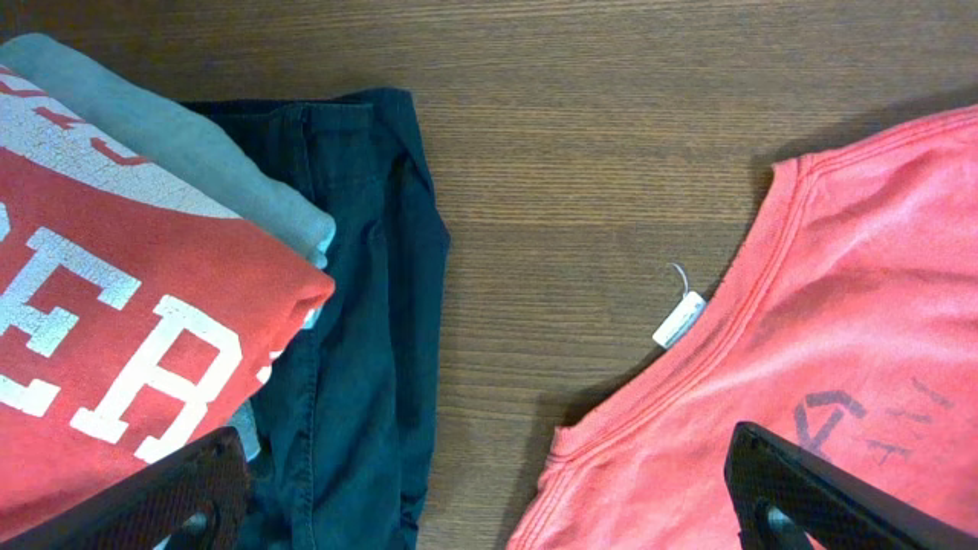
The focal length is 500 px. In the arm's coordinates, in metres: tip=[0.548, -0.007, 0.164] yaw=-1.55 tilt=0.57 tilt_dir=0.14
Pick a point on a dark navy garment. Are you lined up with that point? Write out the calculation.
Dark navy garment: pixel (344, 402)
Going straight down, the gripper lands at: (514, 377)
Error right in the image ≈ -0.075 m
Error up in the image ≈ -0.009 m
Image right, in the arm's axes = (cos(yaw), sin(yaw)) = (cos(-1.55), sin(-1.55)) = (0.021, -1.000)
Image up, in the arm's axes = (-sin(yaw), cos(yaw)) = (1.000, 0.021)
Move = error right × image right + error up × image up = -0.075 × (0.021, -1.000) + (-0.009) × (1.000, 0.021) = (-0.011, 0.075) m
Target = tip + move = (0.548, -0.007) + (-0.011, 0.075) = (0.537, 0.068) m
Length of the move = √((-0.011)² + 0.075²) = 0.076 m
Lined up (within 0.02 m)? 0.076 ≥ 0.02, so no
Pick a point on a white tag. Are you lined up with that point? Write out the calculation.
White tag: pixel (683, 315)
Going straight down, the gripper lands at: (514, 377)
Error right in the image ≈ 0.087 m
Error up in the image ≈ 0.032 m
Image right, in the arm's axes = (cos(yaw), sin(yaw)) = (cos(-1.55), sin(-1.55)) = (0.021, -1.000)
Image up, in the arm's axes = (-sin(yaw), cos(yaw)) = (1.000, 0.021)
Move = error right × image right + error up × image up = 0.087 × (0.021, -1.000) + 0.032 × (1.000, 0.021) = (0.034, -0.086) m
Target = tip + move = (0.548, -0.007) + (0.034, -0.086) = (0.582, -0.093) m
Length of the move = √(0.034² + (-0.086)²) = 0.092 m
Lined up (within 0.02 m)? 0.092 ≥ 0.02, so no
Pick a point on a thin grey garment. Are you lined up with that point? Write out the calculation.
Thin grey garment: pixel (155, 127)
Going straight down, the gripper lands at: (514, 377)
Error right in the image ≈ -0.144 m
Error up in the image ≈ 0.105 m
Image right, in the arm's axes = (cos(yaw), sin(yaw)) = (cos(-1.55), sin(-1.55)) = (0.021, -1.000)
Image up, in the arm's axes = (-sin(yaw), cos(yaw)) = (1.000, 0.021)
Move = error right × image right + error up × image up = -0.144 × (0.021, -1.000) + 0.105 × (1.000, 0.021) = (0.102, 0.146) m
Target = tip + move = (0.548, -0.007) + (0.102, 0.146) = (0.650, 0.139) m
Length of the move = √(0.102² + 0.146²) = 0.178 m
Lined up (within 0.02 m)? 0.178 ≥ 0.02, so no
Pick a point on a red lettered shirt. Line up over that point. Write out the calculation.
Red lettered shirt: pixel (822, 353)
Going straight down, the gripper lands at: (514, 377)
Error right in the image ≈ 0.152 m
Error up in the image ≈ 0.013 m
Image right, in the arm's axes = (cos(yaw), sin(yaw)) = (cos(-1.55), sin(-1.55)) = (0.021, -1.000)
Image up, in the arm's axes = (-sin(yaw), cos(yaw)) = (1.000, 0.021)
Move = error right × image right + error up × image up = 0.152 × (0.021, -1.000) + 0.013 × (1.000, 0.021) = (0.016, -0.152) m
Target = tip + move = (0.548, -0.007) + (0.016, -0.152) = (0.564, -0.159) m
Length of the move = √(0.016² + (-0.152)²) = 0.153 m
Lined up before the move (within 0.02 m)? 0.153 ≥ 0.02, so no
